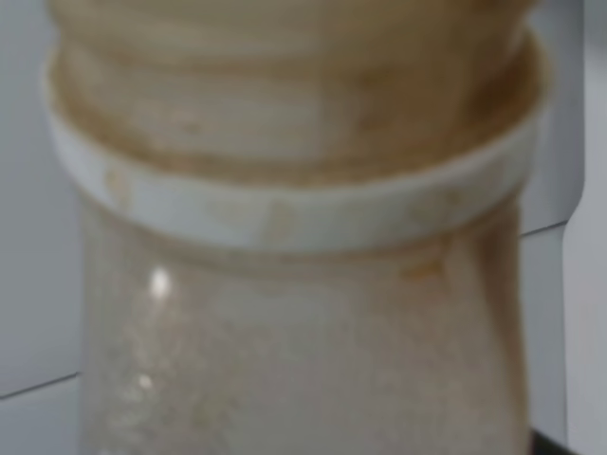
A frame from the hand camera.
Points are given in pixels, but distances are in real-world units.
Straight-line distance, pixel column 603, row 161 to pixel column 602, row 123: 0.022m.
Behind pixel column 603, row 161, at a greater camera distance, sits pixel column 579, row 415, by 0.107m.
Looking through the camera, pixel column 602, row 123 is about 0.320m away.
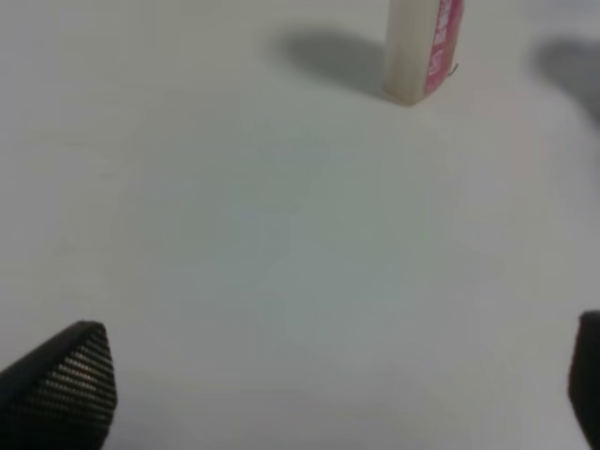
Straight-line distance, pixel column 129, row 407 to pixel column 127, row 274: 0.092m.
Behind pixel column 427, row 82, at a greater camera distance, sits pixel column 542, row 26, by 0.075m.
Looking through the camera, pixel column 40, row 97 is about 0.508m away.
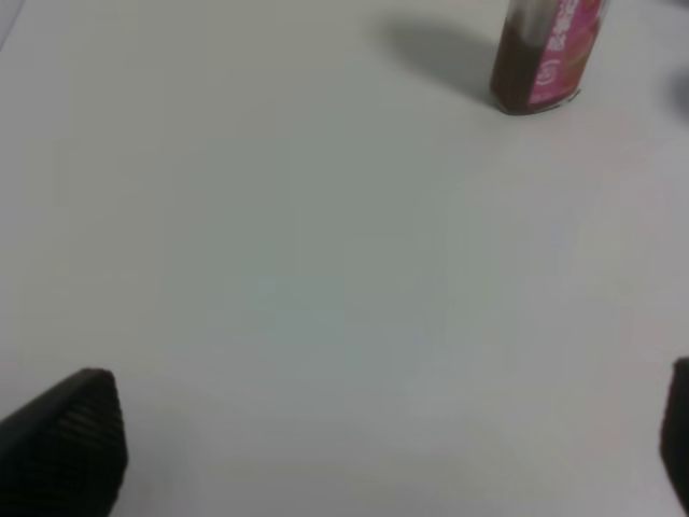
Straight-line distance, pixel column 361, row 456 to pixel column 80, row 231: 0.224m.
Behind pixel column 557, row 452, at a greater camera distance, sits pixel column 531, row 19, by 0.088m.
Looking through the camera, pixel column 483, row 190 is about 0.431m away.
